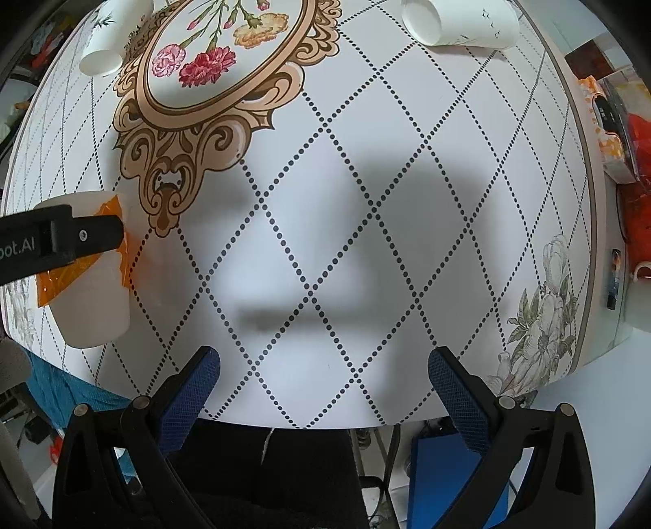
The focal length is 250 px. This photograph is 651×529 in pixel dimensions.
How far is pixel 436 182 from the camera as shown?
0.466ft

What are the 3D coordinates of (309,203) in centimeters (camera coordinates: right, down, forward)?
(-0.8, -4.2, 14.3)

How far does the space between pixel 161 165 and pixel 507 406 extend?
22.6 centimetres

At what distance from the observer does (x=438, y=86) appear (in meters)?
0.131

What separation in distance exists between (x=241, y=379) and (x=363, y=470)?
86.2 cm

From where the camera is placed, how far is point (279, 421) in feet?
0.520

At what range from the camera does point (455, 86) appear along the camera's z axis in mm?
131

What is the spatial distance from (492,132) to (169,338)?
28.6 centimetres

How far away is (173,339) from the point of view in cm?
15.1

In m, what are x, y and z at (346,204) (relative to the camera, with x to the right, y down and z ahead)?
(0.014, -0.042, 0.143)

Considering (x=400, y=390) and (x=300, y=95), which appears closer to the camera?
(x=300, y=95)

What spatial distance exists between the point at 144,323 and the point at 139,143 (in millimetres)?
138

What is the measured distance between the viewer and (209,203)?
141 mm

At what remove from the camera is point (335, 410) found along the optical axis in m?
0.158

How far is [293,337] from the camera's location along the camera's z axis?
15.2 centimetres

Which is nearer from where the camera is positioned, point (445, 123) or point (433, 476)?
point (445, 123)

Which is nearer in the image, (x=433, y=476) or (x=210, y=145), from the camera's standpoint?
(x=210, y=145)
